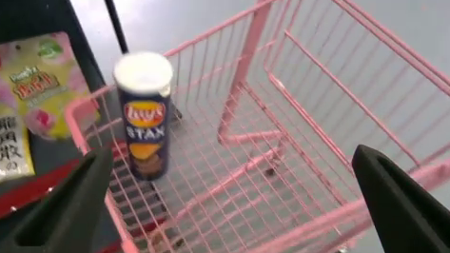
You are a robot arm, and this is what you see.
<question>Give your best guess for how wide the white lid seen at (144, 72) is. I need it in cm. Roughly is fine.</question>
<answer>About 7 centimeters.</answer>
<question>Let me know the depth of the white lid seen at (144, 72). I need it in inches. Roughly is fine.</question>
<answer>About 14 inches.</answer>
